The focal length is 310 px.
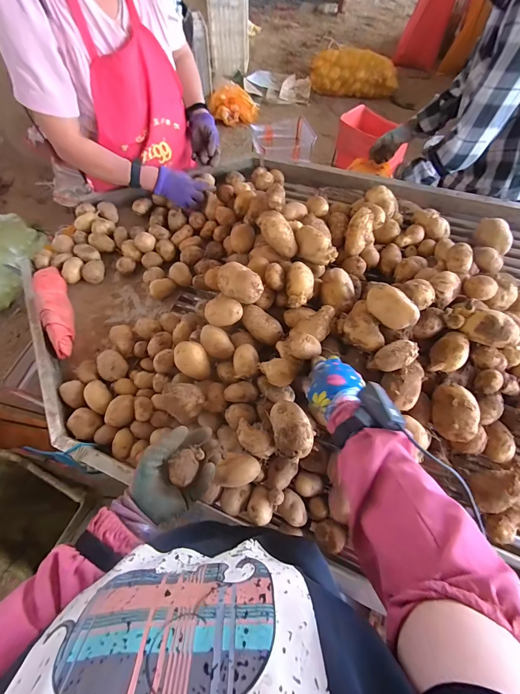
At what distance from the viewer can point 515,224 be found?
0.879m

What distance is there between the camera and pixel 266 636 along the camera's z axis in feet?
0.727

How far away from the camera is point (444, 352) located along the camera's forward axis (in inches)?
23.16

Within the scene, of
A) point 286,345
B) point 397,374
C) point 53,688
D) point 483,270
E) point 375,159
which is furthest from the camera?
point 375,159

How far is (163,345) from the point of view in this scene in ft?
2.345

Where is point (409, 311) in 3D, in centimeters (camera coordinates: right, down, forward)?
(26.9, -6.3, 55.7)

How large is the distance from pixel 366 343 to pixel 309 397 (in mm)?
161

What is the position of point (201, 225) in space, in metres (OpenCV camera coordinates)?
(-0.171, -0.355, 0.907)

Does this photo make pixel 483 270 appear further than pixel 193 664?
Yes

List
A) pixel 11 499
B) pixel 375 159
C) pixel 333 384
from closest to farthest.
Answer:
pixel 333 384 → pixel 11 499 → pixel 375 159

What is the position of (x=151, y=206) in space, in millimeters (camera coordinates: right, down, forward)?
(-340, -441, 975)

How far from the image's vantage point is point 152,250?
876 millimetres

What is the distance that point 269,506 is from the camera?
557mm

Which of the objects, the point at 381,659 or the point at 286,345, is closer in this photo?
the point at 381,659

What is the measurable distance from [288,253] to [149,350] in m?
0.393

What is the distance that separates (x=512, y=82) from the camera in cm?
74.0

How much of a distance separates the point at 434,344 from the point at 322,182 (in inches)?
26.29

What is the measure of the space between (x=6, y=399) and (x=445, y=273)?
6.182ft

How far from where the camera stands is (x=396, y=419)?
399 mm

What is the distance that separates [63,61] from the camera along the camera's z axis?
68.7cm

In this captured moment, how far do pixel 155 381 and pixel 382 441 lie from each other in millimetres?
480

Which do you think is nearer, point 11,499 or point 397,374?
point 397,374

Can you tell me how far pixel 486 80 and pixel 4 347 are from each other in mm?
2344
